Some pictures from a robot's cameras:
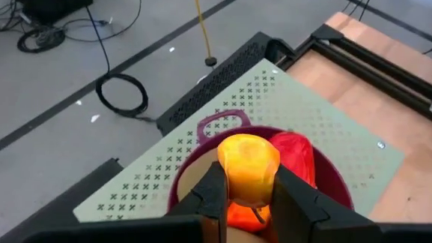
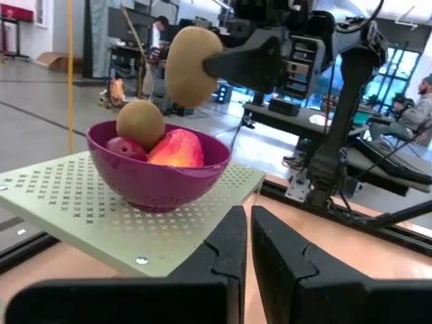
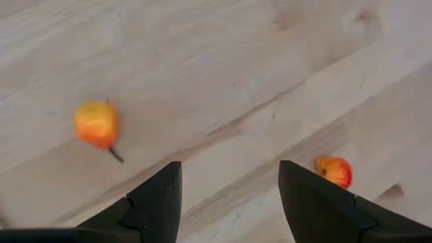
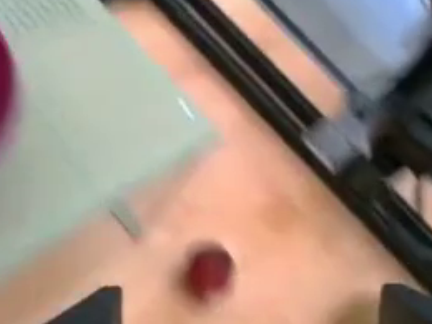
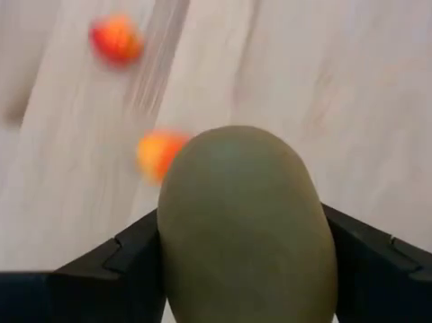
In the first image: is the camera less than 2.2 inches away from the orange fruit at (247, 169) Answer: No
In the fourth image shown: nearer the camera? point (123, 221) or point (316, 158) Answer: In the depth comparison of point (123, 221) and point (316, 158), the closer one is point (123, 221).
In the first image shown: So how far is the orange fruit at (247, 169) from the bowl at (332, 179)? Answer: The 3D distance between the orange fruit at (247, 169) and the bowl at (332, 179) comes to 6.0 inches.
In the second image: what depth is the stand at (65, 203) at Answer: The camera sees the stand at (65, 203) at a depth of 11.3 inches.
